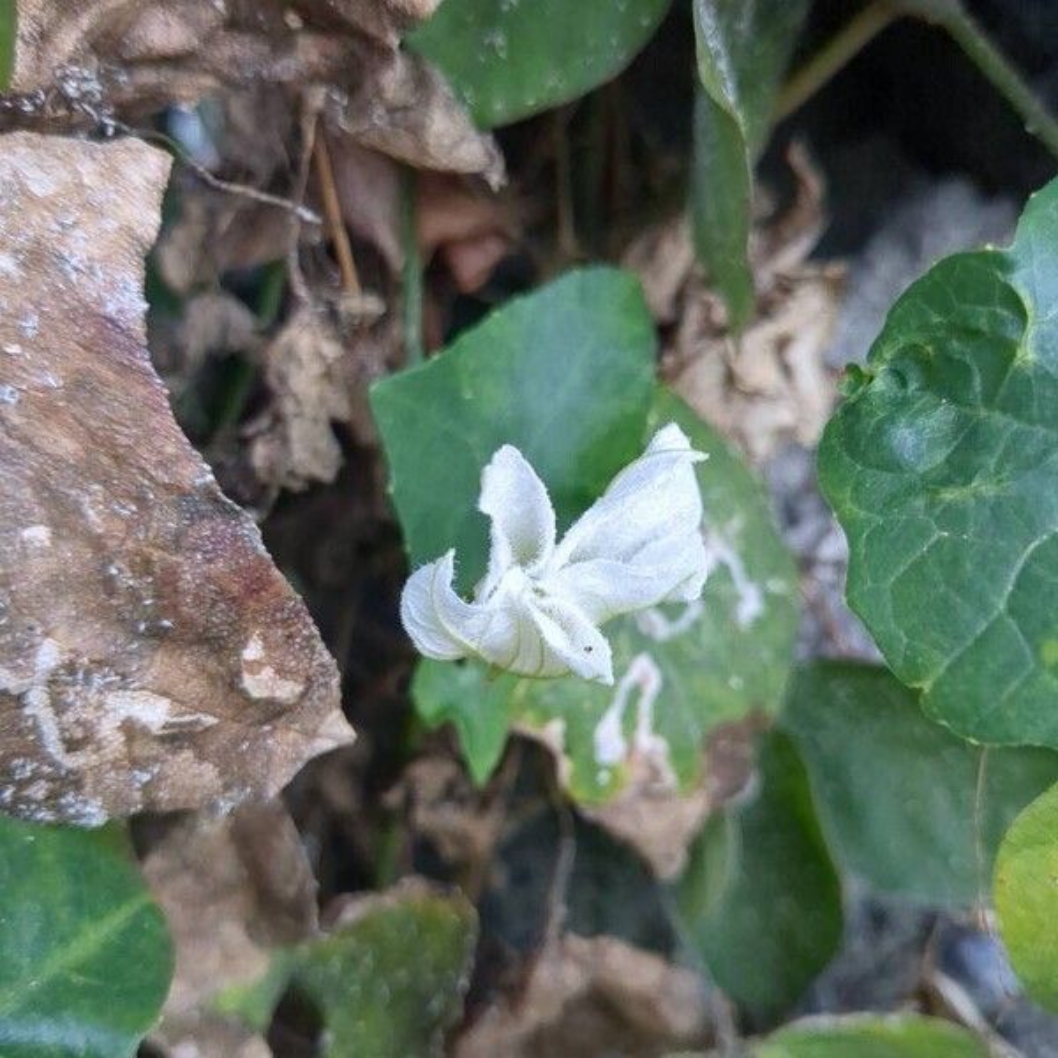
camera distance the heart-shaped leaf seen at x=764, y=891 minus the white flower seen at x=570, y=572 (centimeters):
7.9
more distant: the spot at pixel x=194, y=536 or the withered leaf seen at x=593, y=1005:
withered leaf seen at x=593, y=1005
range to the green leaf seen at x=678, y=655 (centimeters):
29.6
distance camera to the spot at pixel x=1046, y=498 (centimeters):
25.4
